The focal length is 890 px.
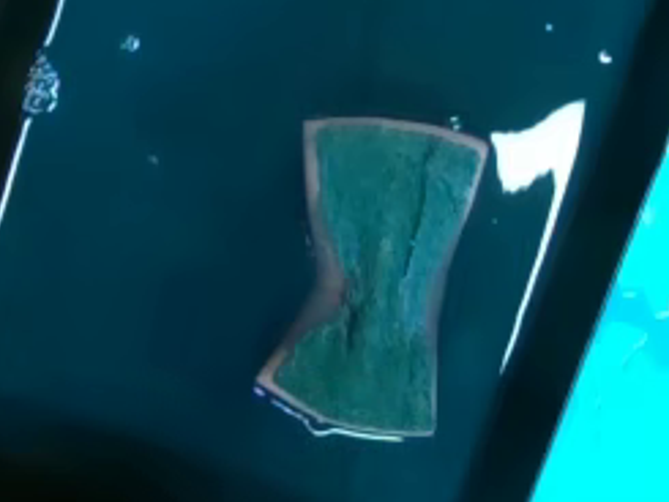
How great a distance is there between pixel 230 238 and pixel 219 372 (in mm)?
43

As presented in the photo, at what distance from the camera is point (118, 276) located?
0.278 meters

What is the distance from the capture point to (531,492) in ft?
0.863

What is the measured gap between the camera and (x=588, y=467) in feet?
0.957

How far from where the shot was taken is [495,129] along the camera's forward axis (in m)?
0.283

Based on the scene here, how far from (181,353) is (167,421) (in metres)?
0.023

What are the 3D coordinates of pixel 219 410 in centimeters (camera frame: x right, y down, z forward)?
(-3.7, 5.2, 28.2)

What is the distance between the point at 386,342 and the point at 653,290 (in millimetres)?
93

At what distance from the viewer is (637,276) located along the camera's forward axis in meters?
0.290

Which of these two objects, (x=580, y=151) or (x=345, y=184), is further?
(x=580, y=151)

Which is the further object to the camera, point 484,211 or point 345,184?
point 484,211

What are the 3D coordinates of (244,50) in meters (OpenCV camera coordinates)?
(-0.028, -0.061, 0.277)

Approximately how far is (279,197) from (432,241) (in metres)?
0.052

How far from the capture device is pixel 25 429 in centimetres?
27.8

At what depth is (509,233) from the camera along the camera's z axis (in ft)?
0.935

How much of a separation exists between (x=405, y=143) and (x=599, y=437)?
119 mm

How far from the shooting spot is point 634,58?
0.927 feet

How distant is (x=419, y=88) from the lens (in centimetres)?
28.1

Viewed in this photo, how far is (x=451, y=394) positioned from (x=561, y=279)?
0.164 feet

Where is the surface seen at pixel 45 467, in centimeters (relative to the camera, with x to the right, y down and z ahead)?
(-9.4, 7.0, 27.9)
